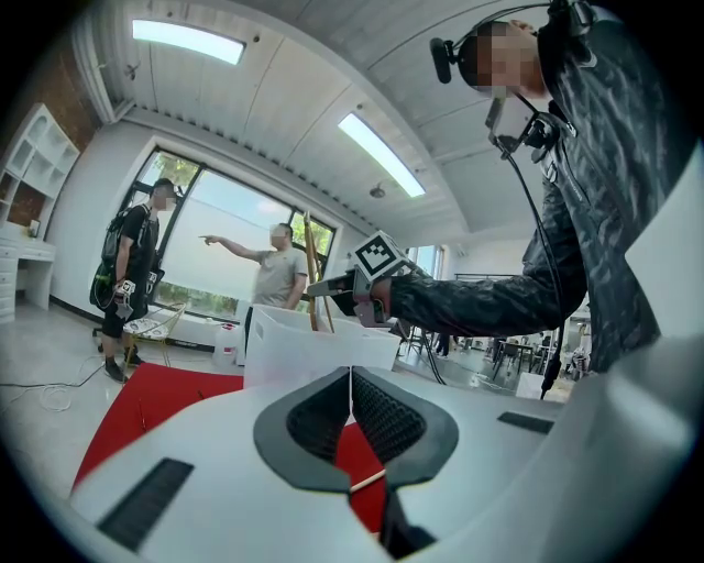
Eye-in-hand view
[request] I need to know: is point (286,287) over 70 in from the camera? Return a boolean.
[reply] false
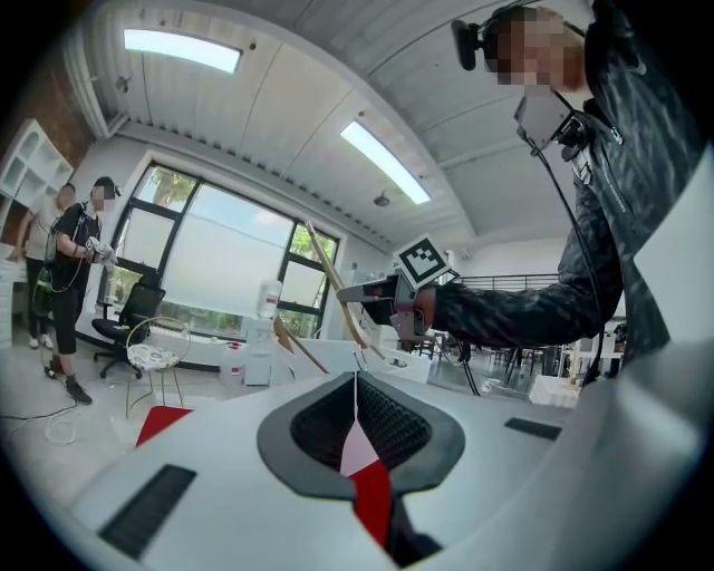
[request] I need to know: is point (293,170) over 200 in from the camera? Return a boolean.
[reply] false
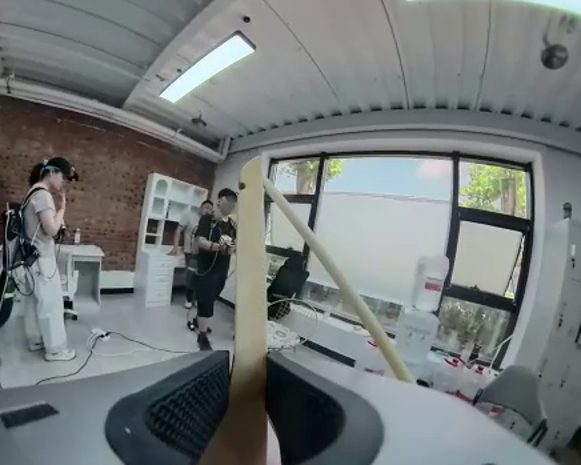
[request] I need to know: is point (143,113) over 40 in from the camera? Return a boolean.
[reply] true
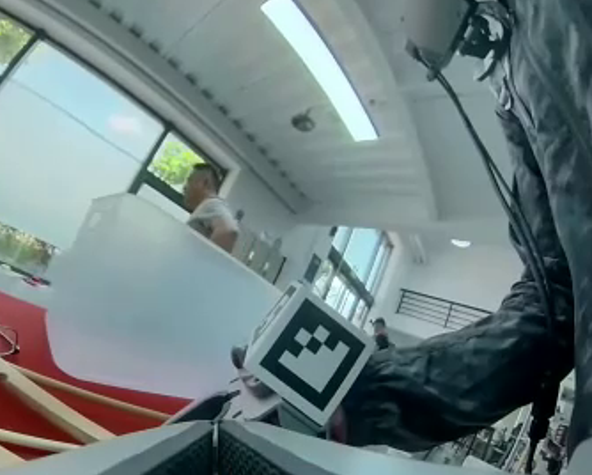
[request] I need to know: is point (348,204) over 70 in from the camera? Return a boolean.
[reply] true
